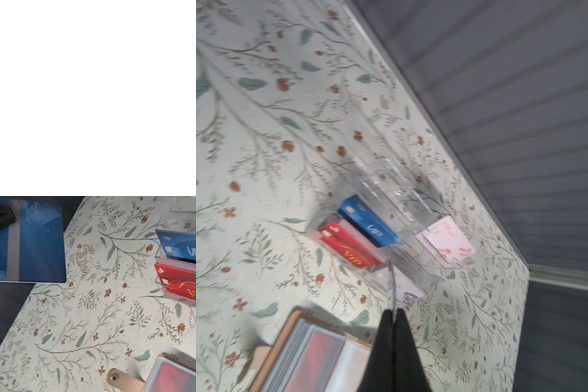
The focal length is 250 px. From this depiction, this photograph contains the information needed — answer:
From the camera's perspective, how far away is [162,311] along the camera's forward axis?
1.170 ft

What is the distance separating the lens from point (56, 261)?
225 millimetres

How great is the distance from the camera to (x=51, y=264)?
0.223m

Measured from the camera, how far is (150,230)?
45.5 centimetres

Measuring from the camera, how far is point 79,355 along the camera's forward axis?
0.441 metres

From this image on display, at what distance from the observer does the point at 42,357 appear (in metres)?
0.515

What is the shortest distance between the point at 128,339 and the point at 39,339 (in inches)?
9.58

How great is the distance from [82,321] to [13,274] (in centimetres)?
27.6

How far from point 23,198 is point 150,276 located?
1.440ft

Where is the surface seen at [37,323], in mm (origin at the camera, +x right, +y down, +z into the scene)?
(-132, 65, 590)

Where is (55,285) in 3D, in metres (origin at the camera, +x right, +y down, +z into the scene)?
(-0.094, -0.015, 0.608)

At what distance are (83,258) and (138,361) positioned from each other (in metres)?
0.292

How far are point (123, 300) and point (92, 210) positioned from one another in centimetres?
30.4

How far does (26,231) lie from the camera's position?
0.237 meters

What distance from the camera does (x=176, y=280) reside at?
316 mm

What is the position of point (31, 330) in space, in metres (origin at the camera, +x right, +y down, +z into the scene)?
(-0.144, 0.079, 0.593)

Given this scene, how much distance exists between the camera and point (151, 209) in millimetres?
483
